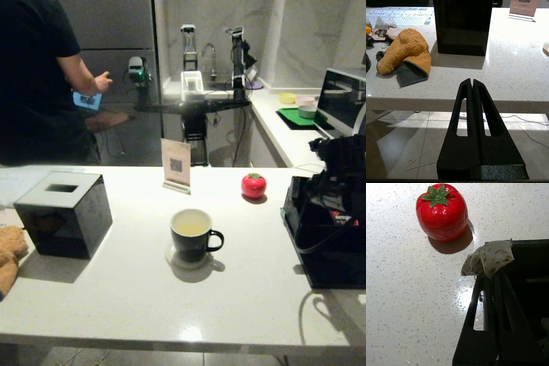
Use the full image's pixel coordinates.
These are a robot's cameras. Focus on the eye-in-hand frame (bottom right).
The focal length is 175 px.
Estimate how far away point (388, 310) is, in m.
0.251
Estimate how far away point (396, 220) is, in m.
0.306
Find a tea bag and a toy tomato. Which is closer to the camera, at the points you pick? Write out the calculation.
Tea bag: at (488, 257), depth ≈ 11.0 cm
Toy tomato: at (442, 211), depth ≈ 22.5 cm
Comparison: 11.0 < 22.5
Closer to the camera: tea bag
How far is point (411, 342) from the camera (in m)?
0.233
